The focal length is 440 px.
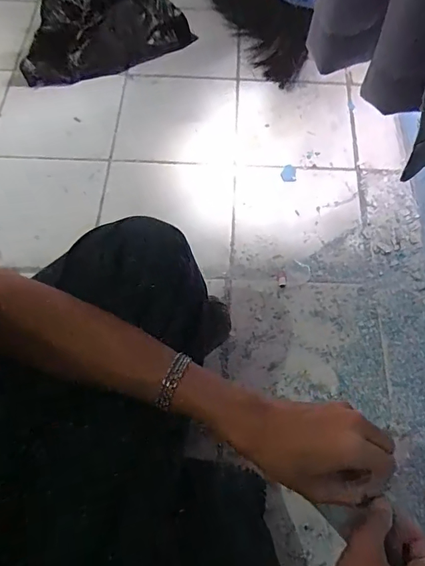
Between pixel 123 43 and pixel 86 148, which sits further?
pixel 123 43

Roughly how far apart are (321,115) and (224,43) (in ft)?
0.830

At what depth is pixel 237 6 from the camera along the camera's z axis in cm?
87.6

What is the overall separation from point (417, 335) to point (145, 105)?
587 millimetres

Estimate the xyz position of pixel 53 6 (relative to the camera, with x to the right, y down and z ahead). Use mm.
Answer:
(-273, -486, 801)

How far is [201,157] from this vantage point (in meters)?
0.730

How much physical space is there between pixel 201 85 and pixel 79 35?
22.8 centimetres

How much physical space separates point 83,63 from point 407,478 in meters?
0.844

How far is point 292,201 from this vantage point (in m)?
0.685

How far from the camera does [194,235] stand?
0.658 m

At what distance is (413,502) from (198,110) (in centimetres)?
67.6

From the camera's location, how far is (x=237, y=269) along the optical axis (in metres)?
0.624

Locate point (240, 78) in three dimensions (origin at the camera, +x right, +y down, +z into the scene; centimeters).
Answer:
(5.7, -37.8, 81.0)

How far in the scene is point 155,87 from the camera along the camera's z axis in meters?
0.801

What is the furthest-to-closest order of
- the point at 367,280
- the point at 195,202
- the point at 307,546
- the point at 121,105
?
the point at 121,105 > the point at 195,202 > the point at 367,280 > the point at 307,546

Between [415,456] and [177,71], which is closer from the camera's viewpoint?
[415,456]

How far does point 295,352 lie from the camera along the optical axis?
0.555 meters

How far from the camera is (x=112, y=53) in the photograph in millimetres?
823

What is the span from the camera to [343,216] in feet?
2.199

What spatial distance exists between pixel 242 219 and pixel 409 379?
1.084 ft

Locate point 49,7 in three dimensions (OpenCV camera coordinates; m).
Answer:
(-0.281, -0.484, 0.802)

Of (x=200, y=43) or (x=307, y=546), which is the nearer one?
(x=307, y=546)

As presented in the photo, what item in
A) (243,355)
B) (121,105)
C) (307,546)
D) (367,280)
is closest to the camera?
(307,546)
